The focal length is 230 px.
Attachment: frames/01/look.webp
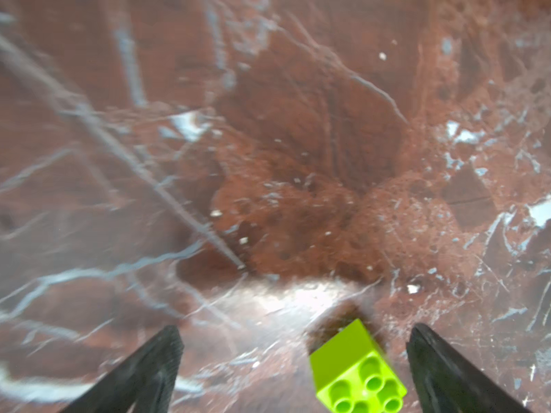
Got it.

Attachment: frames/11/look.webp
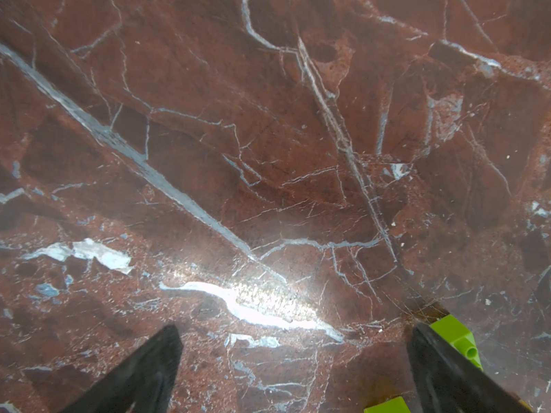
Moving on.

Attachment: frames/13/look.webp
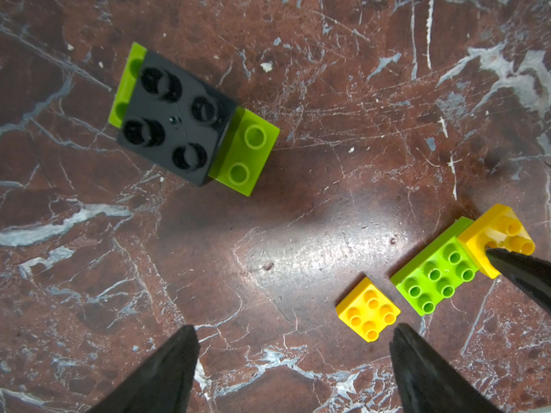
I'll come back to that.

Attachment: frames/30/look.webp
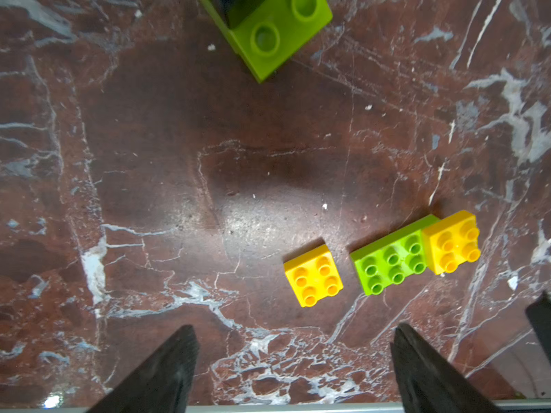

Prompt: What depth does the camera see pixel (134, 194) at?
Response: 132 mm.

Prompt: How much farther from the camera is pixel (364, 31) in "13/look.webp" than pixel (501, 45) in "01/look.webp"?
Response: 36 mm.

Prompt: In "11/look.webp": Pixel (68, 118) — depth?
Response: 130 mm.

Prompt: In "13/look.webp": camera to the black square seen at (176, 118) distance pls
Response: 81 mm.

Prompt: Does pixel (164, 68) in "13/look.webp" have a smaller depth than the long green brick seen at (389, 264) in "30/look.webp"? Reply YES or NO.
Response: YES.

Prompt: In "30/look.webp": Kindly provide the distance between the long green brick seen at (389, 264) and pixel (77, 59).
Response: 192 mm.

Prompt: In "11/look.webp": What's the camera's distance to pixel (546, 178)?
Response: 147 mm.

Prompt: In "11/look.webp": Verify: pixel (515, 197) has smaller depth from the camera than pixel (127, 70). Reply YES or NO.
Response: NO.

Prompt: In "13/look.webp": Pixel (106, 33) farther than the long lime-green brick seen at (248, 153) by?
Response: 27 mm.

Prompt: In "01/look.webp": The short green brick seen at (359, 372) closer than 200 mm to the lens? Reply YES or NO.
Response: YES.

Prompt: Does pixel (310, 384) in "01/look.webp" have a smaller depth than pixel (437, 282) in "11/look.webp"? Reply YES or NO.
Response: YES.

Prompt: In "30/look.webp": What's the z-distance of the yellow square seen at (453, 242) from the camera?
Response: 139 mm.

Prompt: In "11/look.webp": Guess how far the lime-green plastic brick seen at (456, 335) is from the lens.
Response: 148 mm.

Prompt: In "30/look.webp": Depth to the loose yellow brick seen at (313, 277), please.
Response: 151 mm.

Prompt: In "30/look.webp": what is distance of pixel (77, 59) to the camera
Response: 110 mm.

